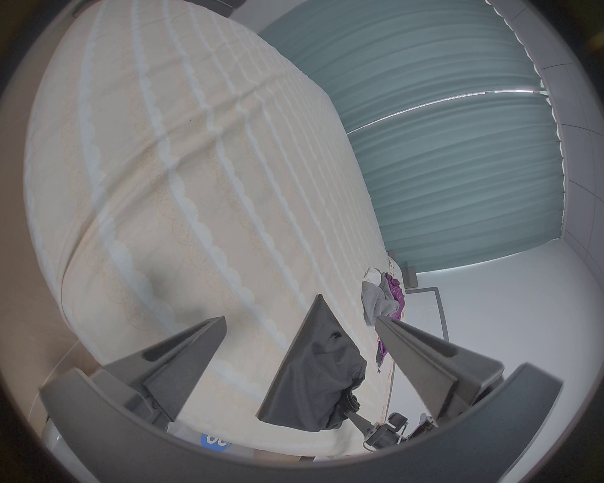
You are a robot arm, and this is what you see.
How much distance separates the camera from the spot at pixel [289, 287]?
The distance between the lens and the spot at pixel [289, 287] is 24.7 cm.
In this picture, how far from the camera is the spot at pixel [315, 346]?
The range from the camera to the spot at pixel [315, 346] is 24.7 cm.
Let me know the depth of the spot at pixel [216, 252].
Judging by eye, the spot at pixel [216, 252] is 16.1 cm from the camera.
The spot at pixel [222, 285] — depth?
The spot at pixel [222, 285] is at a depth of 15.9 cm.
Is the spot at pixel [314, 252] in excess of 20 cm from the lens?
Yes.
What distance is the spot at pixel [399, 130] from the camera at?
The estimated depth of the spot at pixel [399, 130] from the camera is 111.1 cm.
